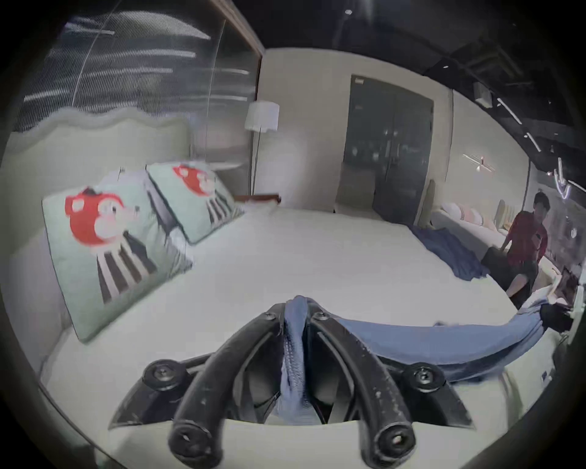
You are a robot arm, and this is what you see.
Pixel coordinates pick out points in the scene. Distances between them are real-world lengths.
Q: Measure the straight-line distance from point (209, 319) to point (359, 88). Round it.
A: 304 centimeters.
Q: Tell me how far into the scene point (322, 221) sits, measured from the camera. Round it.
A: 94 centimeters.
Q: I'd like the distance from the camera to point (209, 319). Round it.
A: 32 centimeters.
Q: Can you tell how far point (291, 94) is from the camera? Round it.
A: 202 centimeters.
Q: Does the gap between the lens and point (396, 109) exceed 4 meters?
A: No.
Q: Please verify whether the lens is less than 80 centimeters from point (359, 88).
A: No.
